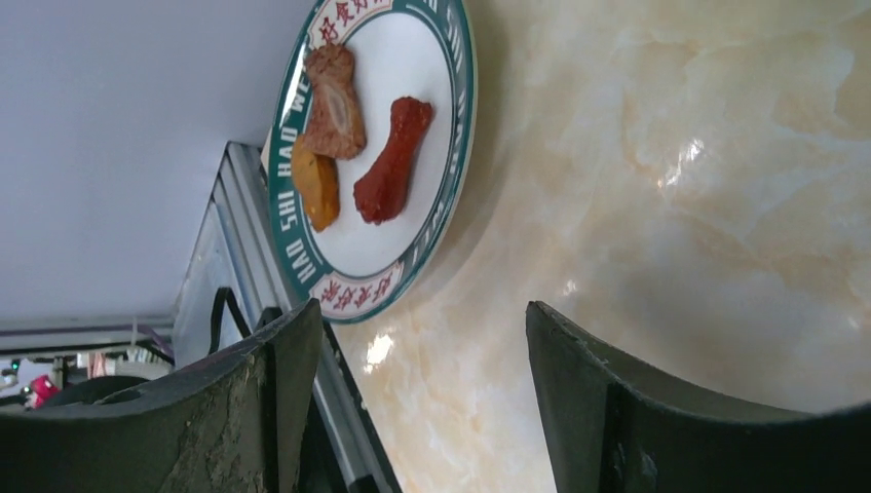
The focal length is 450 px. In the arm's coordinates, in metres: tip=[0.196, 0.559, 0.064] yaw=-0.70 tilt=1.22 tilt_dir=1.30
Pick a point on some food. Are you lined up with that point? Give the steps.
Food: at (382, 185)
Going straight down, the gripper lands at: (512, 312)
Error right in the picture ≈ -0.055 m
Error up in the picture ≈ 0.059 m
Picture right, in the arm's axes = (cos(yaw), sin(yaw)) = (cos(-0.70), sin(-0.70)) = (0.765, -0.644)
Picture up, in the arm's axes = (-sin(yaw), cos(yaw)) = (0.644, 0.765)
Move = error right × picture right + error up × picture up = -0.055 × (0.765, -0.644) + 0.059 × (0.644, 0.765) = (-0.004, 0.081) m
Target = tip + move = (0.196, 0.559) + (-0.004, 0.081) = (0.192, 0.640) m
Distance to move = √((-0.004)² + 0.081²) = 0.081 m
Lined up (within 0.02 m)? 0.081 ≥ 0.02, so no
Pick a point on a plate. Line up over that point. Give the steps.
Plate: at (352, 264)
Going straight down, the gripper lands at: (512, 312)
Error right in the picture ≈ -0.107 m
Error up in the picture ≈ 0.028 m
Picture right, in the arm's axes = (cos(yaw), sin(yaw)) = (cos(-0.70), sin(-0.70)) = (0.765, -0.644)
Picture up, in the arm's axes = (-sin(yaw), cos(yaw)) = (0.644, 0.765)
Move = error right × picture right + error up × picture up = -0.107 × (0.765, -0.644) + 0.028 × (0.644, 0.765) = (-0.064, 0.090) m
Target = tip + move = (0.196, 0.559) + (-0.064, 0.090) = (0.132, 0.649) m
Distance to move = √((-0.064)² + 0.090²) = 0.110 m
Already lined up (within 0.02 m)? 0.110 ≥ 0.02, so no
